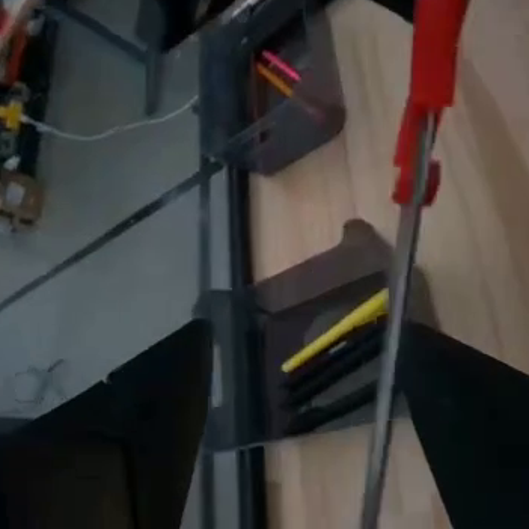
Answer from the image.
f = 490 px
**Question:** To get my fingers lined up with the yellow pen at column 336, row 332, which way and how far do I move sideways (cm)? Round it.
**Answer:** The left/right displacement of the yellow pen at column 336, row 332 relative to the tool tip is 4cm to the right.

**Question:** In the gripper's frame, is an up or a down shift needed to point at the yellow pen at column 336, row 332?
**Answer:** For pointing at the yellow pen at column 336, row 332, the required vertical shift in the gripper's own frame is down.

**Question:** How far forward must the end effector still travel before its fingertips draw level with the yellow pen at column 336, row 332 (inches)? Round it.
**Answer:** To be level with the yellow pen at column 336, row 332, the gripper must still advance 11in.

